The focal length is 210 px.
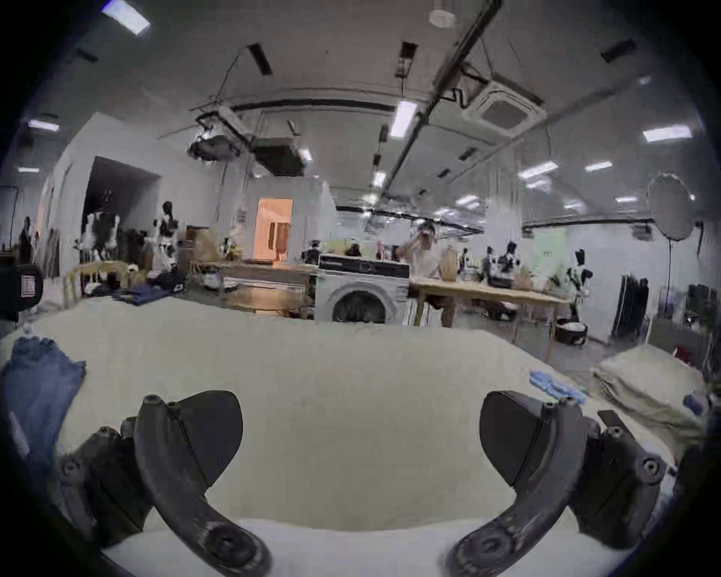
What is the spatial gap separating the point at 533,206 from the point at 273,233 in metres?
8.275

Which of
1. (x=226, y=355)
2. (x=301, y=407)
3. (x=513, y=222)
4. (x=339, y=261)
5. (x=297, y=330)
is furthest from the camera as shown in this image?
(x=513, y=222)

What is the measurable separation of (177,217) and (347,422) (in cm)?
573.0

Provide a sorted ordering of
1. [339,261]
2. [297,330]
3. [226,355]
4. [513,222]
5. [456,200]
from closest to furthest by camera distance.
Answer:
[226,355]
[297,330]
[339,261]
[513,222]
[456,200]

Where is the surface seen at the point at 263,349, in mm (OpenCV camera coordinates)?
(-277, 173, 556)

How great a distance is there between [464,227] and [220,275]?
7602mm

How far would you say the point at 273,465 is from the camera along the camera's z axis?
21.0 cm

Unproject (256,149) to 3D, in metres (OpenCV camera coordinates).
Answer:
(-2.561, -3.423, 4.128)

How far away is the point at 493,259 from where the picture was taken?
14.955 feet

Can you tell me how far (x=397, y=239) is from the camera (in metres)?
7.135

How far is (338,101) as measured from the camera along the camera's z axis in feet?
9.241

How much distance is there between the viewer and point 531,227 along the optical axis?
5169mm

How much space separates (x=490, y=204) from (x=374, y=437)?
23.027 ft

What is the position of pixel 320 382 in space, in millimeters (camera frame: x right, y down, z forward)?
(-91, 210, 447)

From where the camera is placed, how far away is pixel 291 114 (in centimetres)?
429.7

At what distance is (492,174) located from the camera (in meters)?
5.242

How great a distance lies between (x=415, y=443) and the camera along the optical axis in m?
0.285

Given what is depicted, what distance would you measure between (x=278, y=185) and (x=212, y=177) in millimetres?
2046

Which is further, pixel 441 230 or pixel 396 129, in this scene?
pixel 441 230

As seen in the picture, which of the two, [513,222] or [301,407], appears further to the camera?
[513,222]

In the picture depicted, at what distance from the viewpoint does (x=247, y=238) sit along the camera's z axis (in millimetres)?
5822

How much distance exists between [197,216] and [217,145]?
1.917 meters

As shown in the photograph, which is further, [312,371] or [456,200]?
[456,200]
